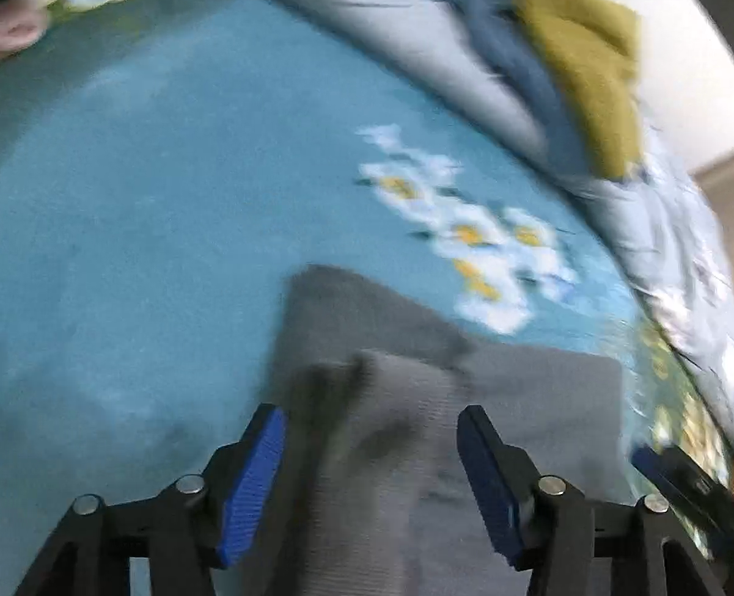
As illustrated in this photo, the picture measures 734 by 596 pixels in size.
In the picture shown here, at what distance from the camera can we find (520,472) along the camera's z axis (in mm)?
78

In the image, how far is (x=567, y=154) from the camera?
326 mm

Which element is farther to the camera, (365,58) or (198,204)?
(365,58)

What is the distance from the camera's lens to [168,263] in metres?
0.16

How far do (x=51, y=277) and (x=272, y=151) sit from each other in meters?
0.14

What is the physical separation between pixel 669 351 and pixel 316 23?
0.57 meters

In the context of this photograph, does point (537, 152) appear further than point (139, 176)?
Yes

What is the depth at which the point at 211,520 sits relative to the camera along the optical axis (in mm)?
66

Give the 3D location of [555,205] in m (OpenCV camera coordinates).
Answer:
(0.185, -0.092, 0.328)

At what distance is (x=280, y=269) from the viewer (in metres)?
0.18

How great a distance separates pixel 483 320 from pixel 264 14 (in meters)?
0.29

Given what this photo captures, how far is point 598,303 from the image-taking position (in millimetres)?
316

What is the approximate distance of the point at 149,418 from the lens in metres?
0.14

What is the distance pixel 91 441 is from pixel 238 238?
0.12 m

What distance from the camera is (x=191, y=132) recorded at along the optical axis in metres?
0.18

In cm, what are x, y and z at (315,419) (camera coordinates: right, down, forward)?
(-2.2, 5.2, 15.4)

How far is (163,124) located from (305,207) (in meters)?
0.10

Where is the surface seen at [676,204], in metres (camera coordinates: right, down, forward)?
(0.426, -0.134, 0.376)

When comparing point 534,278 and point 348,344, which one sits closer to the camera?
point 348,344

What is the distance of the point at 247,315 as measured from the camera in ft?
0.56

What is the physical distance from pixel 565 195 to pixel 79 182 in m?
0.41
